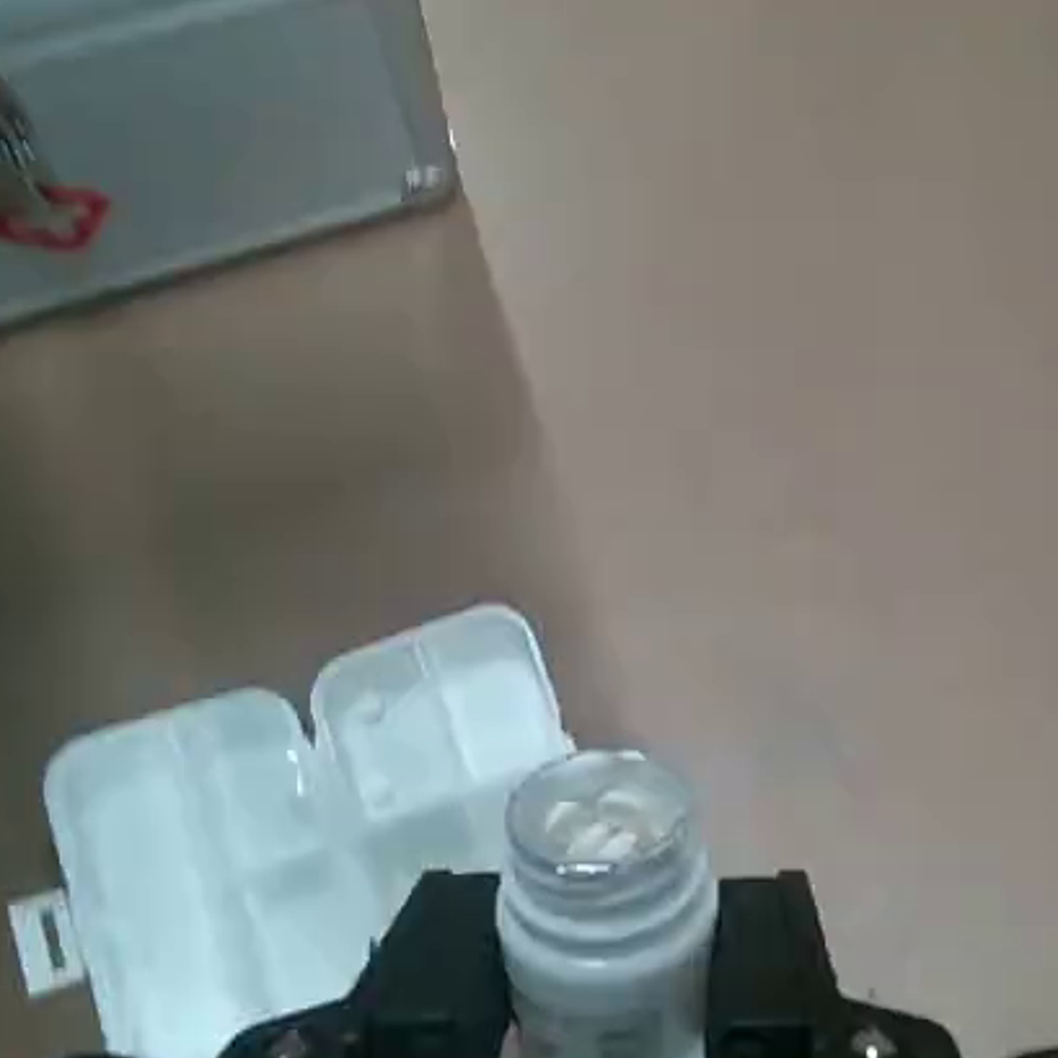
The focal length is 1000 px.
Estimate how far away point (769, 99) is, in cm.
38.6
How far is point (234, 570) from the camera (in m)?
0.338
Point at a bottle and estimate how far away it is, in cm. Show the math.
Position in the image: (609, 885)
Endpoints: (503, 948), (707, 948)
Apparent size = 707 - 503 = 204 px
Physical size ≈ 2.5 cm
Distance = focal length · physical size / apparent size = 1000 · 2.5 / 204 = 12.3 cm
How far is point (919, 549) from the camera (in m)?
0.358
